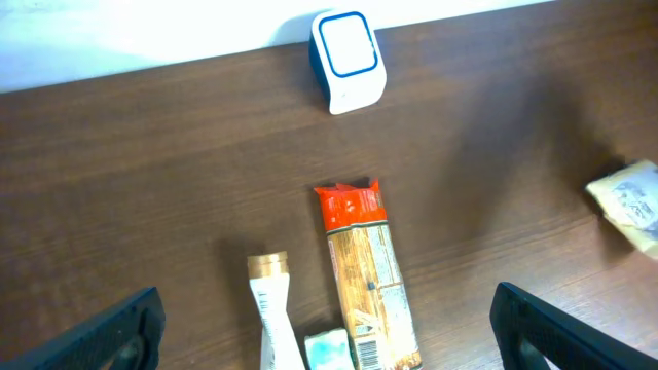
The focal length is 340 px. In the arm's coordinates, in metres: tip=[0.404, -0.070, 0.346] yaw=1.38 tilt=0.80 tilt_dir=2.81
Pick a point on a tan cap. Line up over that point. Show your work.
Tan cap: at (268, 265)
Where the gripper would land: (290, 300)
Gap right in the picture: about -0.028 m
Gap up in the picture: about 0.038 m
Picture right, in the arm's axes = (cos(yaw), sin(yaw)) = (cos(1.38), sin(1.38)) = (0.190, 0.982)
Picture up, in the arm's axes = (-sin(yaw), cos(yaw)) = (-0.982, 0.190)
Move = gap right * picture right + gap up * picture up = -0.028 * (0.190, 0.982) + 0.038 * (-0.982, 0.190) = (-0.043, -0.020) m
New position = tip + move = (0.404, -0.070) + (-0.043, -0.020) = (0.361, -0.090) m
Length of the move = sqrt((-0.043)^2 + (-0.020)^2) = 0.047 m
Lined up to begin with (within 0.02 m)? 0.047 >= 0.02, so no
